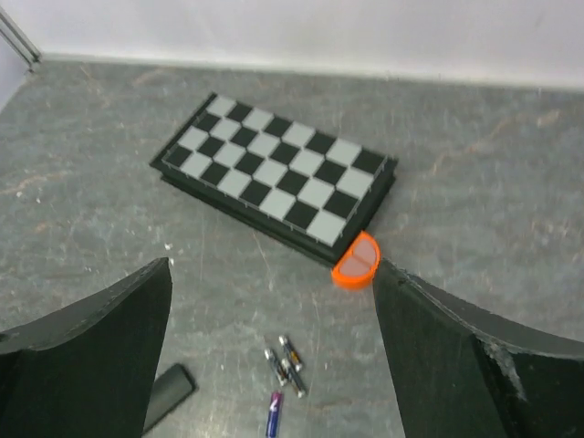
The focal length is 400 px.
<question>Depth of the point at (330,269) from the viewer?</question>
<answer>Estimated at 48.4 cm.</answer>
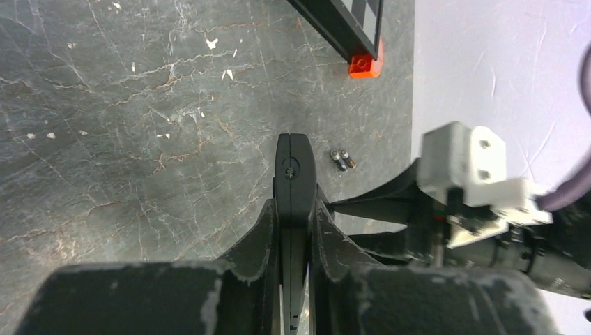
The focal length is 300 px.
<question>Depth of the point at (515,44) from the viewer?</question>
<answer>Estimated at 61.8 cm.</answer>
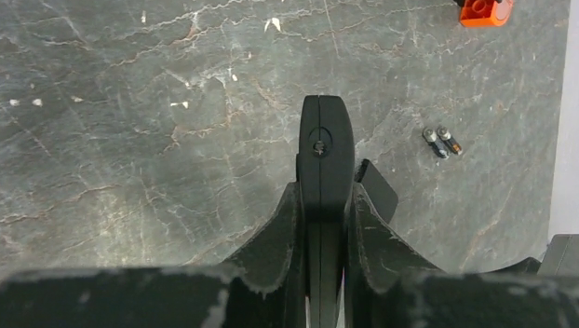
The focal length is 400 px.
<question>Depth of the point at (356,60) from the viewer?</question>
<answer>Estimated at 27.9 cm.</answer>
